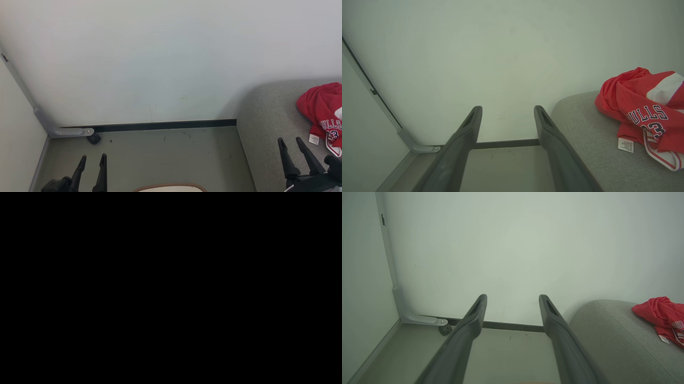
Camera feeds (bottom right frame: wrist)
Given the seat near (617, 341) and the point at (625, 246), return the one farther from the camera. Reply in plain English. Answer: Seen from the camera, of the seat near (617, 341) and the point at (625, 246) the further one is the point at (625, 246).
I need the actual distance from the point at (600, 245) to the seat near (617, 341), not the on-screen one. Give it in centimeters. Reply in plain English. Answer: The Euclidean distance from the point at (600, 245) to the seat near (617, 341) measures 41.7 cm.
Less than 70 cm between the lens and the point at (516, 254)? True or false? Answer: true
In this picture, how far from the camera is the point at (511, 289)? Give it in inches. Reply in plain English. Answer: The range from the camera to the point at (511, 289) is 25.8 in.
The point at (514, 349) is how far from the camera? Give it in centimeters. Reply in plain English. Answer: The point at (514, 349) is at a depth of 69.6 cm.
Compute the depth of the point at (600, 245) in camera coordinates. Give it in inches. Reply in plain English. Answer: Along the camera's viewing axis, the point at (600, 245) is 22.6 in out.
